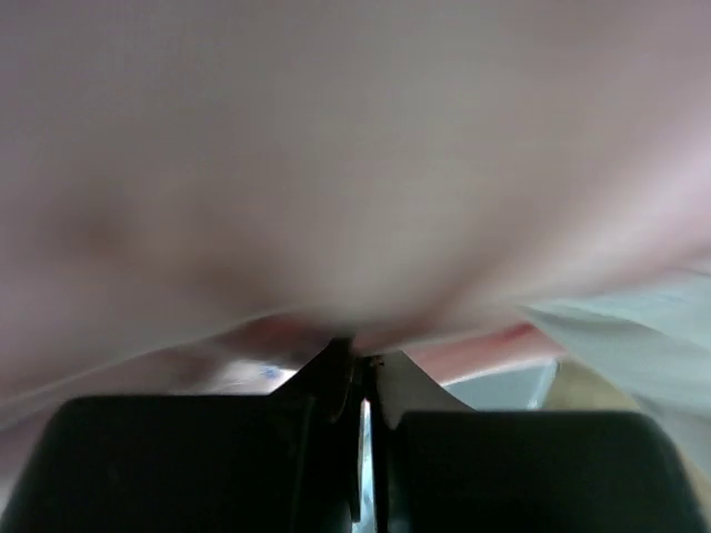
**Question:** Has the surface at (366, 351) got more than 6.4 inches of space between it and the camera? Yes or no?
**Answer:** No

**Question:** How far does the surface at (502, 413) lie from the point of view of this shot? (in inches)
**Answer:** 1.3 inches

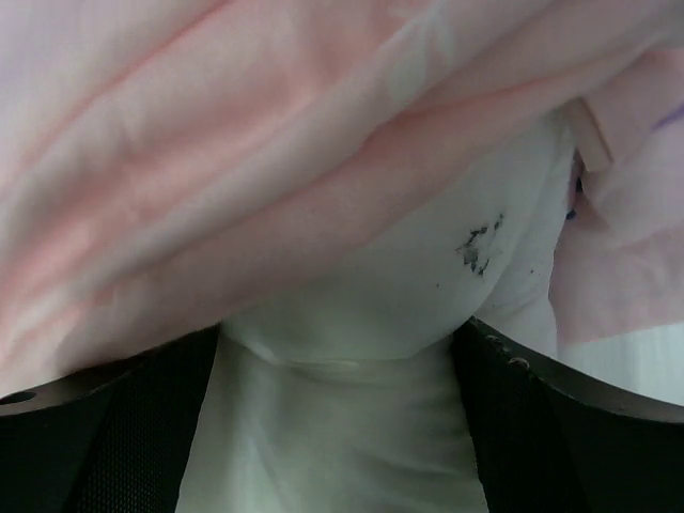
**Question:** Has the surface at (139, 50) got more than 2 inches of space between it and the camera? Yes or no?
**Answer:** Yes

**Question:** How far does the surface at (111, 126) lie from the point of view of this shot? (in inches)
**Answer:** 4.0 inches

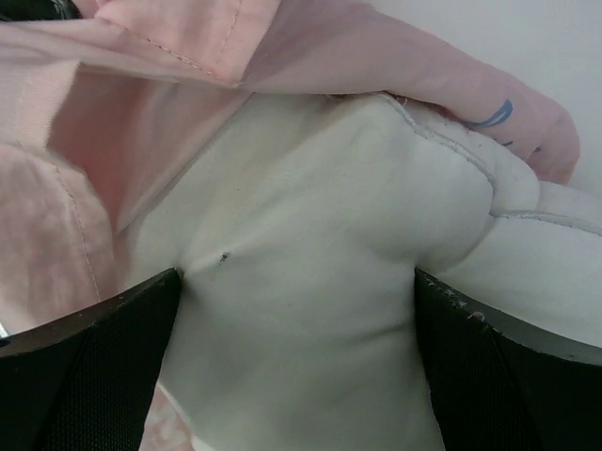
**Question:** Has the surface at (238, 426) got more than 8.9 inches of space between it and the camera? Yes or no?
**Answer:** No

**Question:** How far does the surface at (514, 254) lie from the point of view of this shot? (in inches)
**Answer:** 5.4 inches

